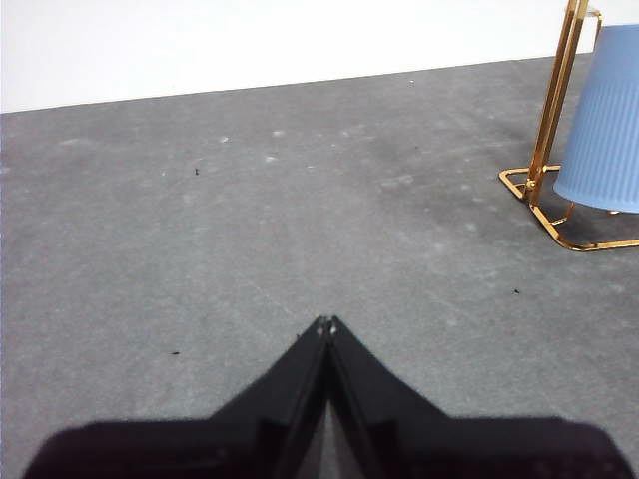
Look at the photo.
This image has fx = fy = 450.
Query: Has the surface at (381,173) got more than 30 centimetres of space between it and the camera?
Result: yep
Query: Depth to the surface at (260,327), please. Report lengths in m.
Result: 0.286 metres, roughly.
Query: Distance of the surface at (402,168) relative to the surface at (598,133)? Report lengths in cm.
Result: I get 19.4 centimetres.
